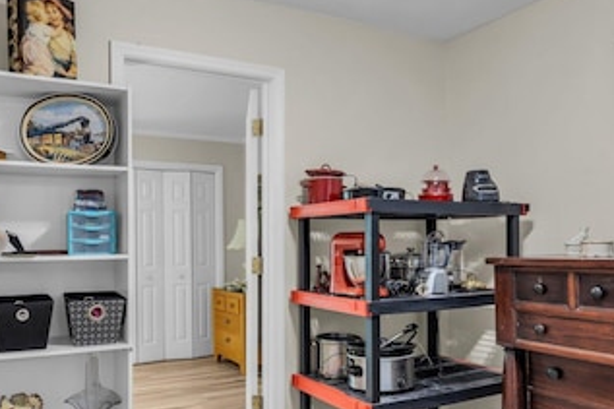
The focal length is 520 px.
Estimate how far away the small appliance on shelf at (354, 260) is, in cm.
251.6
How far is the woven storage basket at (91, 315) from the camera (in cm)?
206.4
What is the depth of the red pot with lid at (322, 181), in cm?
267.4
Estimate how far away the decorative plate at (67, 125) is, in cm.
213.3
